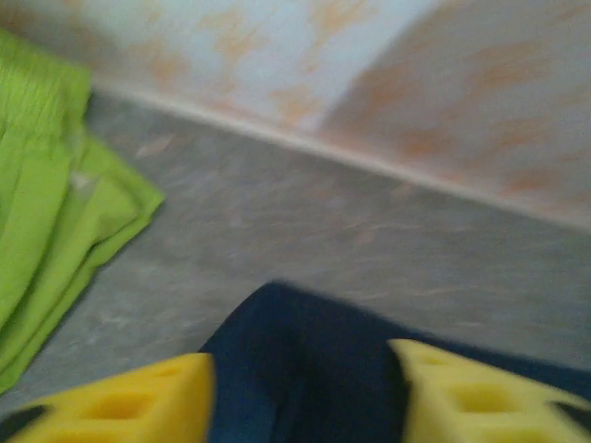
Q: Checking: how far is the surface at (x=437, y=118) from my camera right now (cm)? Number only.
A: 37.0
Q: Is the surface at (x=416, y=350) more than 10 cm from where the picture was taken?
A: no
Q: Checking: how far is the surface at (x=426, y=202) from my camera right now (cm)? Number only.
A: 43.9
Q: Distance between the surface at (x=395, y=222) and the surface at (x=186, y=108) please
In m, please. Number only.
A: 0.259
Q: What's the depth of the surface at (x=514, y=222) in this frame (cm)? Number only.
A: 46.1
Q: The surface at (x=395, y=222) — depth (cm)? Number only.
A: 42.1
